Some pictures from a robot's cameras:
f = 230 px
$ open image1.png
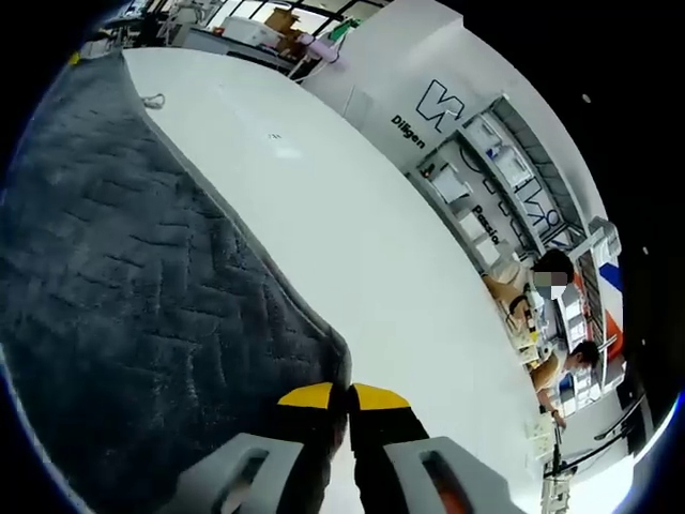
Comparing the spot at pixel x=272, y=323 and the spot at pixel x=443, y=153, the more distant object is the spot at pixel x=443, y=153.
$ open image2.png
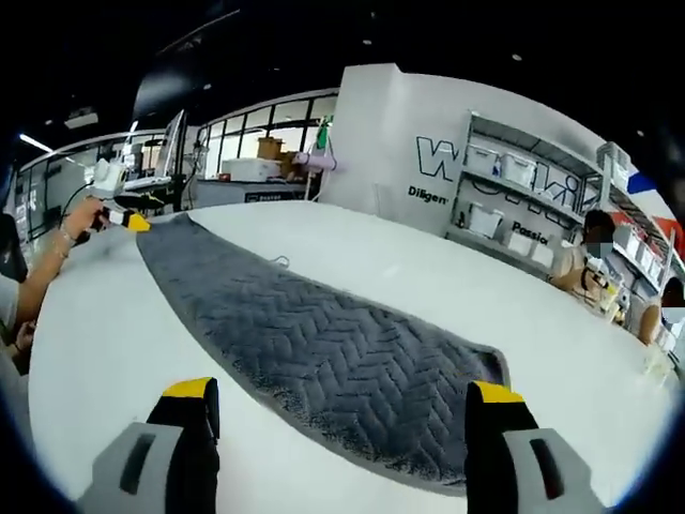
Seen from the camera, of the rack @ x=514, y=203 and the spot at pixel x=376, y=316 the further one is the rack @ x=514, y=203.
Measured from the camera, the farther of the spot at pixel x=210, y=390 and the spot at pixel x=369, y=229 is the spot at pixel x=369, y=229.
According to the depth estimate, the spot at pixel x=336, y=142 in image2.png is 2.729 m from the camera.
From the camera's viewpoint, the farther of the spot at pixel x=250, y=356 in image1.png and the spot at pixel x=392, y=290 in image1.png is the spot at pixel x=392, y=290 in image1.png.
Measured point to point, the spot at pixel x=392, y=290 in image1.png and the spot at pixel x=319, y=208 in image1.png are 0.115 m apart.
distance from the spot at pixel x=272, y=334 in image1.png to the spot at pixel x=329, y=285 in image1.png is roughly 0.073 m
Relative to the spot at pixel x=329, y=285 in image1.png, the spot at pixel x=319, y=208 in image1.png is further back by 0.054 m.
